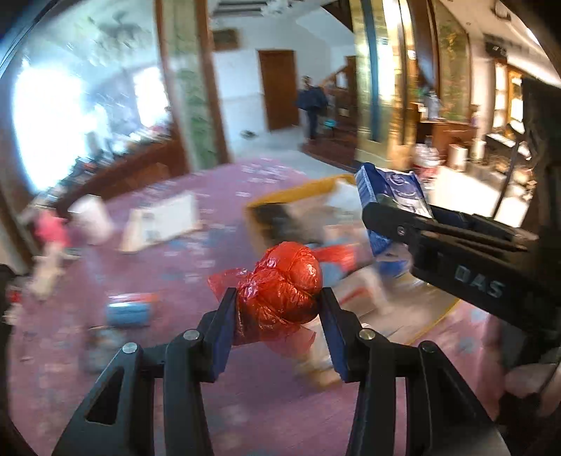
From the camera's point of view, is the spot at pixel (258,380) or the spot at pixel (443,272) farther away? The spot at pixel (258,380)
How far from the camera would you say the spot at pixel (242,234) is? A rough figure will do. 37 cm
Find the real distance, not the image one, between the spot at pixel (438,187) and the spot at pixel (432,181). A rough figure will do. 31 cm
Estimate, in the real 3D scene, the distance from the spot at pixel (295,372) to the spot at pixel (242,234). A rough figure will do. 25 cm
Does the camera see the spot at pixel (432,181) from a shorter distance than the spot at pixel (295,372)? Nope
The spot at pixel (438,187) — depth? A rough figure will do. 197 cm
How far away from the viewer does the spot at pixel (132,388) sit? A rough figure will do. 4 cm
